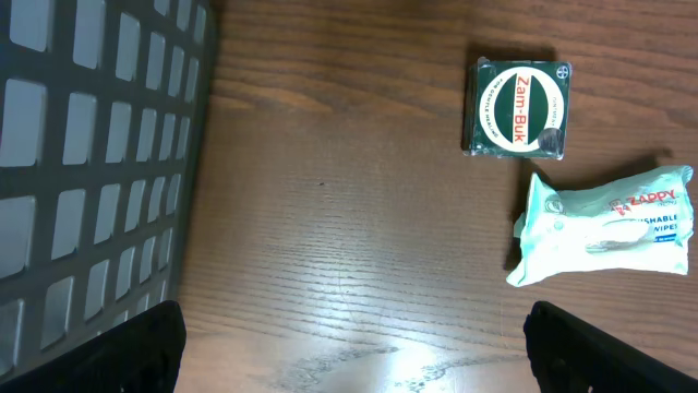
gripper-frame in-plane end effector move to the green Zam-Buk tin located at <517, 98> (millimeters) = right: 110, then up: 28
end effector approach offset of the packet located at <614, 225> (millimeters) = 124
the packet located at <614, 225> offset left or right of the gripper (millimeters) = right: 169
